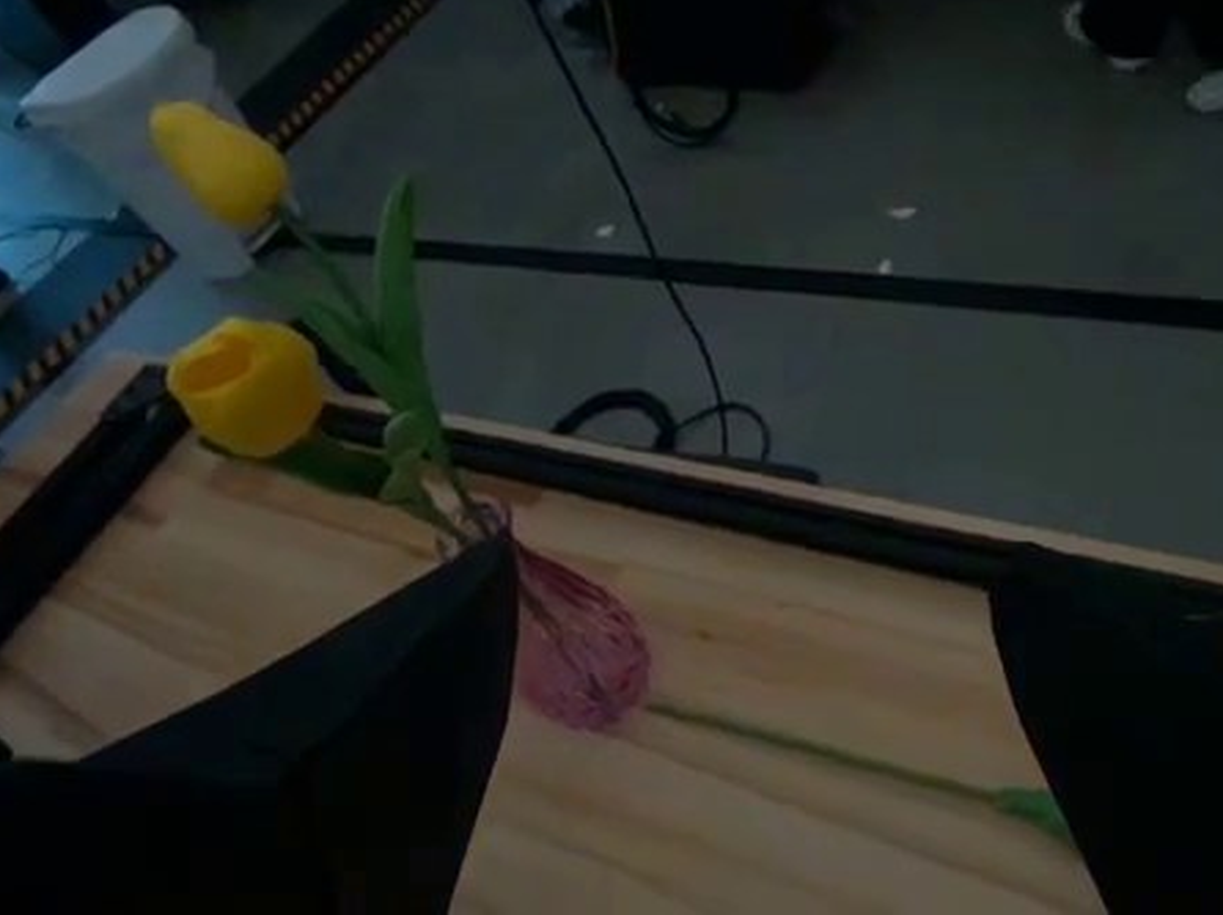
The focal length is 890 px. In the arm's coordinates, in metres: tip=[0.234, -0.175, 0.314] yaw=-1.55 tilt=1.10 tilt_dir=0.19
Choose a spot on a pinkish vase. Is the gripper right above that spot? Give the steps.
Pinkish vase: pixel (575, 649)
Spot straight below the gripper: below the image
Gap right in the image ≈ -0.153 m
Gap up in the image ≈ 0.143 m
Image right, in the arm's axes = (cos(yaw), sin(yaw)) = (cos(-1.55), sin(-1.55)) = (0.021, -1.000)
Image up, in the arm's axes = (-sin(yaw), cos(yaw)) = (1.000, 0.021)
Move = gap right · image right + gap up · image up = -0.153 · (0.021, -1.000) + 0.143 · (1.000, 0.021) = (0.140, 0.156) m
Target = tip + move = (0.234, -0.175) + (0.140, 0.156) = (0.374, -0.019) m
Length of the move = √(0.140² + 0.156²) = 0.210 m
Lined up (within 0.02 m)? 0.210 ≥ 0.02, so no
